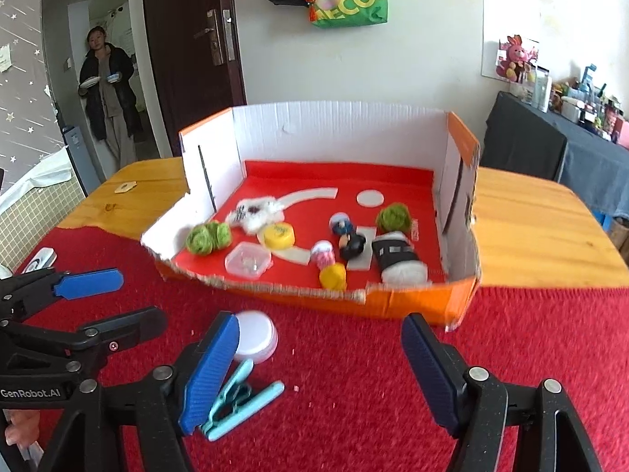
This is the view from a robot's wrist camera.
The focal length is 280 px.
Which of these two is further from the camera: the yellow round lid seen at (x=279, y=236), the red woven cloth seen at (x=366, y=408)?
I think the yellow round lid.
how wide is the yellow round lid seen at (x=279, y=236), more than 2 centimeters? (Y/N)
Y
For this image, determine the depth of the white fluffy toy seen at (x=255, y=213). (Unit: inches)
Approximately 11.5 inches.
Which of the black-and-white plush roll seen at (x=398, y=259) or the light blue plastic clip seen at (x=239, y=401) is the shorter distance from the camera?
The closer one is the light blue plastic clip.
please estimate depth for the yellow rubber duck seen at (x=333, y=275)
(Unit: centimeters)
Around 20.8 centimeters.
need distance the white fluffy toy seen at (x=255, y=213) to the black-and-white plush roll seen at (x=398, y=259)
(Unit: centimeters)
Roughly 15.9 centimeters in a straight line.
